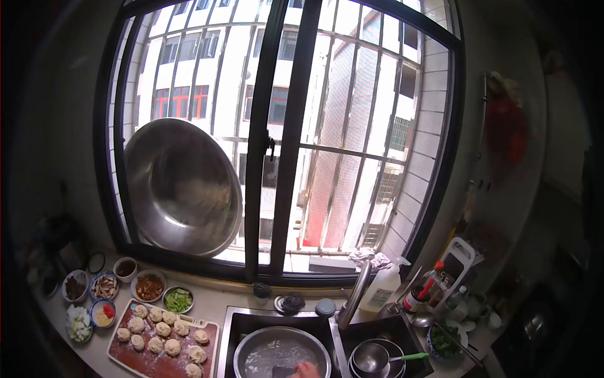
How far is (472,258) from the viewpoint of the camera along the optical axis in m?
0.486

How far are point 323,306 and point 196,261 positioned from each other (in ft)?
1.812

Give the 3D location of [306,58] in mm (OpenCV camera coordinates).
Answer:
(14, -397, 457)

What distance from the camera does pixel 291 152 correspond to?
56.0 centimetres

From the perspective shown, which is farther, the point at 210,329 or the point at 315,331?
the point at 315,331

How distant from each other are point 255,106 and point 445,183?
0.723 m

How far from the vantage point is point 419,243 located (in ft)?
2.299

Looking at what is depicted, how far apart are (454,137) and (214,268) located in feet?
3.512

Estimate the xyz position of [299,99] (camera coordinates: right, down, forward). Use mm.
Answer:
(-7, -273, 500)

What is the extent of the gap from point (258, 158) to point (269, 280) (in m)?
0.486

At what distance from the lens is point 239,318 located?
668 mm

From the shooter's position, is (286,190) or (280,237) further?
(280,237)

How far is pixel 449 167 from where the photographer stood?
58.5cm

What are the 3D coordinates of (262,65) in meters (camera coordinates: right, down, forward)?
(-0.102, -0.337, 0.414)

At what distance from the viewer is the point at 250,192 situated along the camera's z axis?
1.789 feet

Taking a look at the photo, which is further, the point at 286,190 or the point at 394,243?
the point at 394,243

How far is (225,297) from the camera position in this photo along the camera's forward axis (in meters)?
0.637

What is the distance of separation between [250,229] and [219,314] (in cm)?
34.5

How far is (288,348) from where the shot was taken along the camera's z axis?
593 mm

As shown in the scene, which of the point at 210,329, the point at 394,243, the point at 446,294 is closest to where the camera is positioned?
the point at 210,329

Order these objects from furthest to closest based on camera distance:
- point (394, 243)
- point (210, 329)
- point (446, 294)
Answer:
point (394, 243) > point (446, 294) > point (210, 329)

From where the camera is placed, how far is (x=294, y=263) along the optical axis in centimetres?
86.3

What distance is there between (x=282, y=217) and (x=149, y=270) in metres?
0.649
